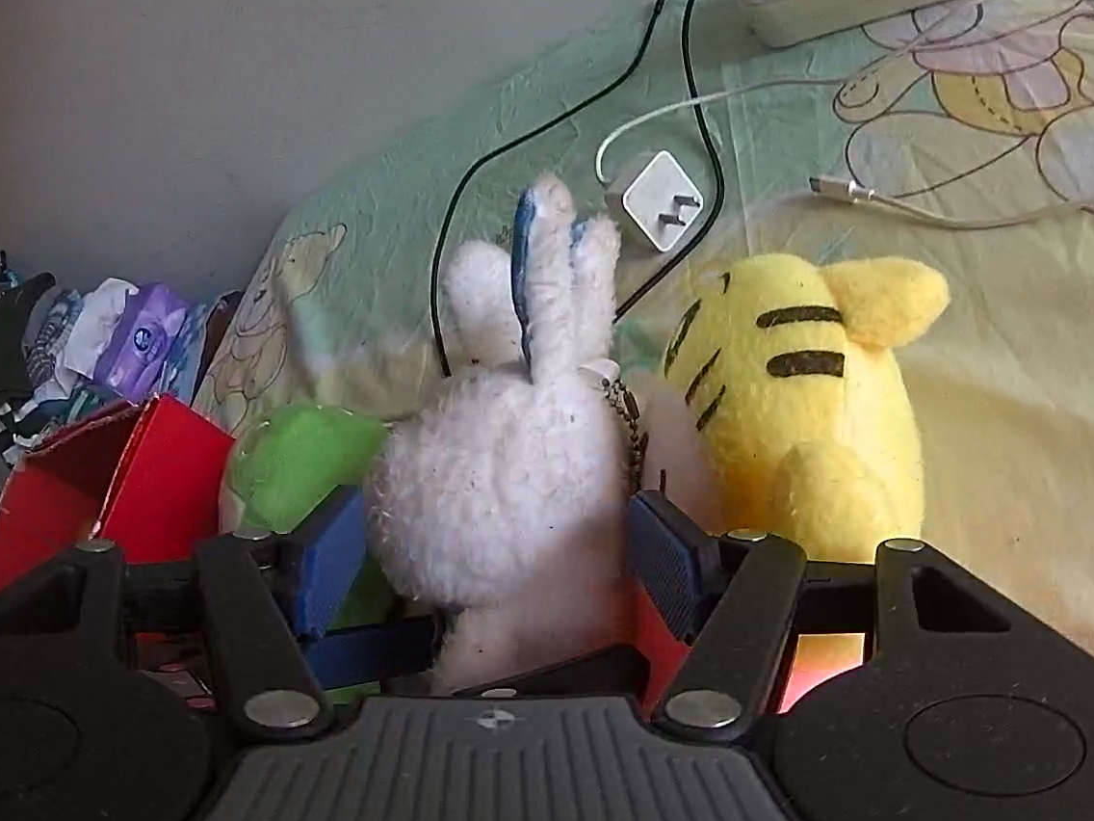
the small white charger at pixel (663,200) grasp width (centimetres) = 4
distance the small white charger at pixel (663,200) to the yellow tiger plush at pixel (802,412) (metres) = 0.21
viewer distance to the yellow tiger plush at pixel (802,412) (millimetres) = 131
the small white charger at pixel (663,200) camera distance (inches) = 13
